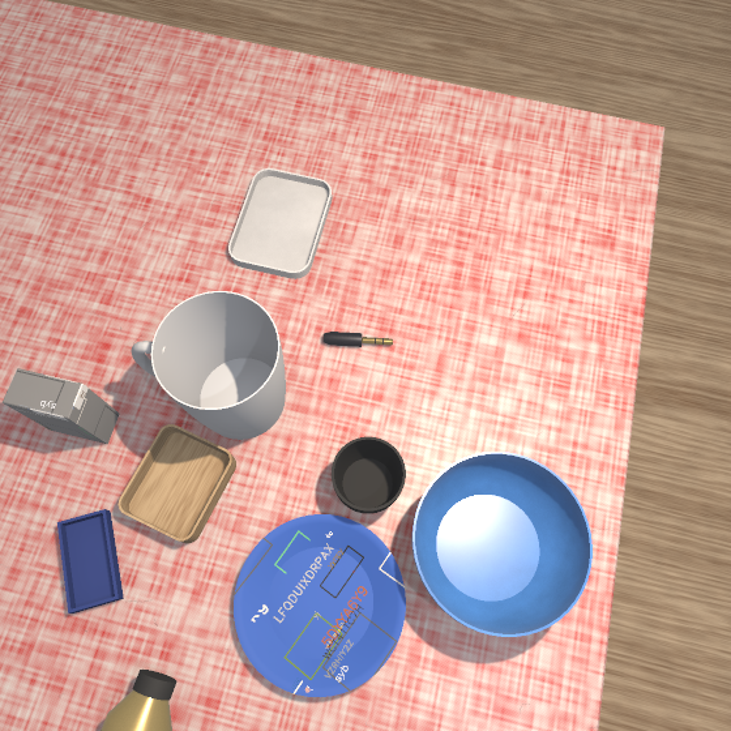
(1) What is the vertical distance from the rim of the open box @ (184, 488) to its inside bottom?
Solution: 0.021 m
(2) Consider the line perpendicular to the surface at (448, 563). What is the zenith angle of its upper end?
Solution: 1 degree
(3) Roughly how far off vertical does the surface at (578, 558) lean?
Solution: 10 degrees
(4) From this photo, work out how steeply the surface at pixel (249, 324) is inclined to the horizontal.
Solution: 87 degrees
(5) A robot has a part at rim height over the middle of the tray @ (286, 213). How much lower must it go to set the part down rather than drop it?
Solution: 0.011 m
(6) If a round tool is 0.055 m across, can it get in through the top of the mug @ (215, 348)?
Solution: yes
